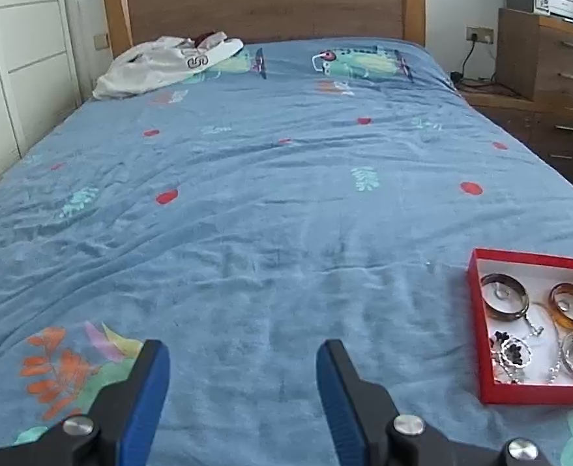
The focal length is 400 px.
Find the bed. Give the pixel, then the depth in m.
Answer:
[249,197], 0.654 m

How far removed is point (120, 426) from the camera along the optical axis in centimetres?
7.2

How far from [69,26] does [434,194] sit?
202.4 cm

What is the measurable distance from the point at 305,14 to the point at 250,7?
25.8 cm

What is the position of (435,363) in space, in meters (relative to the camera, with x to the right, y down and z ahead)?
(0.154, 0.130, 0.374)

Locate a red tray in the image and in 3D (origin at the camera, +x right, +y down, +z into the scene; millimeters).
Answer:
(484,327), at (210, 97, 377)

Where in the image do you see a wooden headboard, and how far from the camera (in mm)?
[263,1], 1660 mm

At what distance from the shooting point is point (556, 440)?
11.04 inches

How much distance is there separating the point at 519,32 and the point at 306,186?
1.70 meters

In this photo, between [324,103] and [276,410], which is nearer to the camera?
[276,410]

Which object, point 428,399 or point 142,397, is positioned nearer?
point 142,397

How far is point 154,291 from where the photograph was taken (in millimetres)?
476

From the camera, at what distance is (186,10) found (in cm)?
167.1

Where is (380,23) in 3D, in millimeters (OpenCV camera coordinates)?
(473, -1002, 1712)

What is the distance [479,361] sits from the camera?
365mm

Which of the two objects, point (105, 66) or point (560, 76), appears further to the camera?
point (105, 66)

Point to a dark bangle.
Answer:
(505, 296)

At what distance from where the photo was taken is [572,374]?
0.34 m

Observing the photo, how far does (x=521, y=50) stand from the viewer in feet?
5.18

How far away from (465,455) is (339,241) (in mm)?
482

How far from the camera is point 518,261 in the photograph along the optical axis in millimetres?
466
